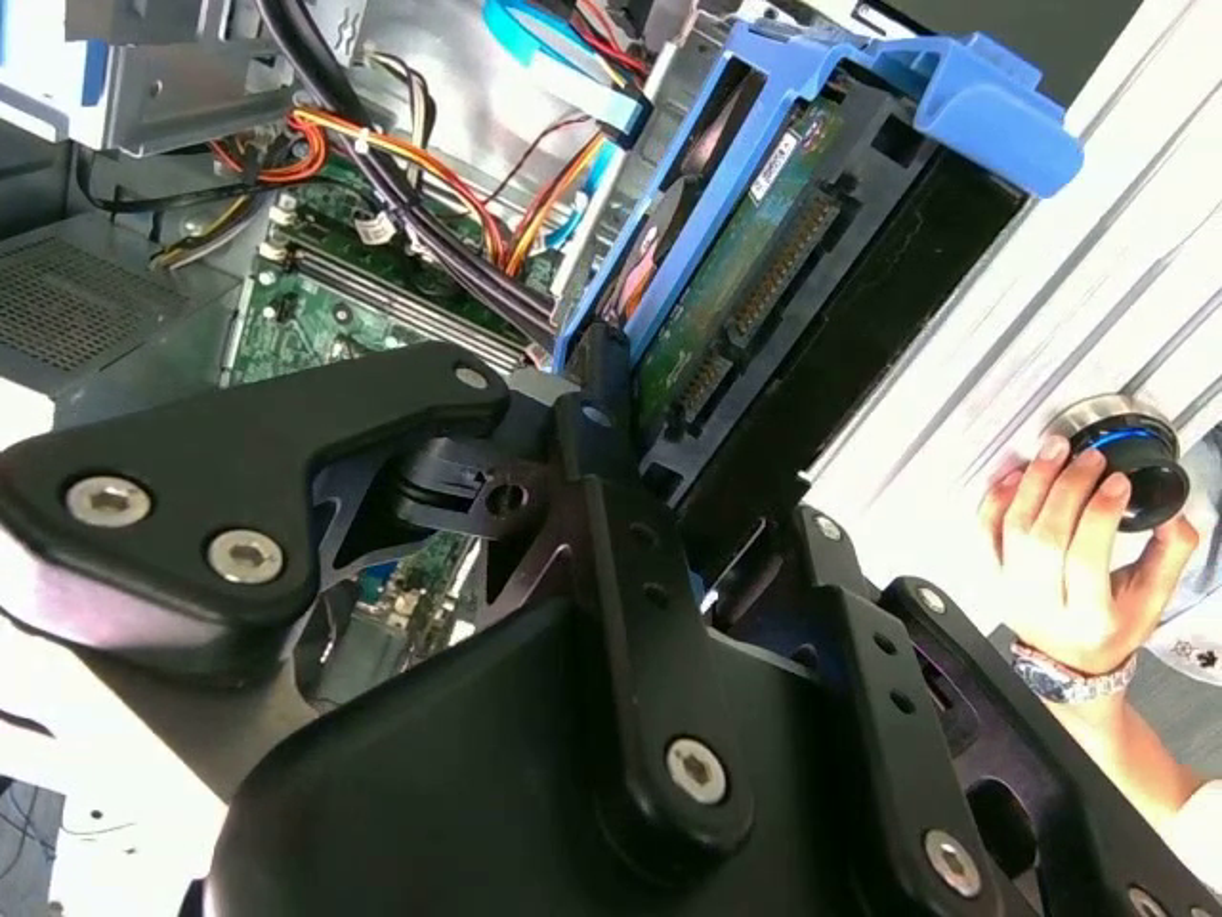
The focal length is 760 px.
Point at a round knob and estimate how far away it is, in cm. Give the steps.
Location: (1131, 461)
Edge pixels: (1088, 397), (1172, 515)
Size in pixels = √((1172 − 1088)² + (515 − 397)²) = 145 px
Actual size ≈ 7.5 cm
Distance = focal length × actual size / size in pixels = 760 × 7.5 / 145 = 39.3 cm
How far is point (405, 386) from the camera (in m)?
0.102
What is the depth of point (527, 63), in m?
0.201
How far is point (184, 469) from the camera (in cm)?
7.3
